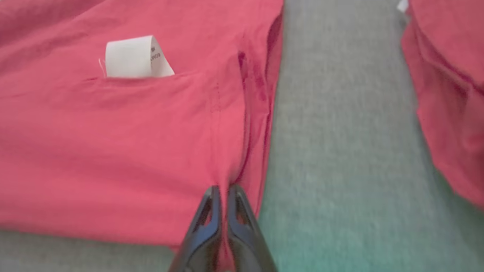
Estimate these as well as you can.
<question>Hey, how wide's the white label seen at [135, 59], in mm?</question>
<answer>about 20 mm</answer>
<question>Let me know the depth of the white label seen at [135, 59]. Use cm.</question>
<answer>about 13.9 cm</answer>
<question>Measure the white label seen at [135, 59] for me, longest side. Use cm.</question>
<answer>about 3.2 cm</answer>
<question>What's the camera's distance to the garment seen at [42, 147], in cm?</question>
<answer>about 13.6 cm</answer>
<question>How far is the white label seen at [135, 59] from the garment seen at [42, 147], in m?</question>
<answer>about 0.068 m</answer>
